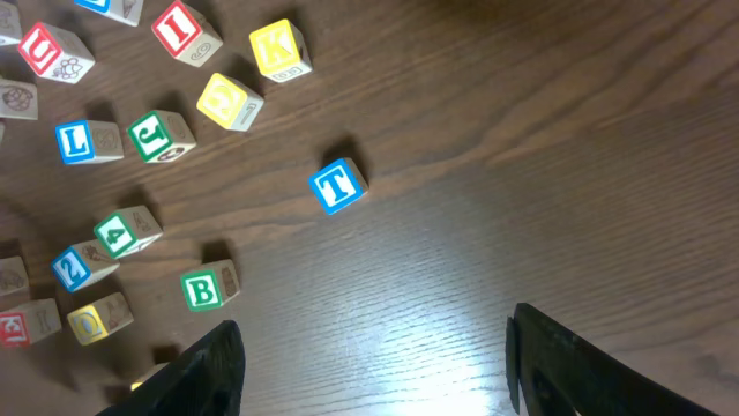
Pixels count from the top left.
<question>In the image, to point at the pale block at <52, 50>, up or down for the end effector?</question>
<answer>up</answer>
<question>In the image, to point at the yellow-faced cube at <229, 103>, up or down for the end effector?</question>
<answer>up</answer>
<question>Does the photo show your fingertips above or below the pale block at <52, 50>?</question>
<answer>below</answer>
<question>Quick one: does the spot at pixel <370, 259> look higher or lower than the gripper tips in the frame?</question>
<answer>higher</answer>
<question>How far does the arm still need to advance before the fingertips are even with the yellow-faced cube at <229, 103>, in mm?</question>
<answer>199</answer>
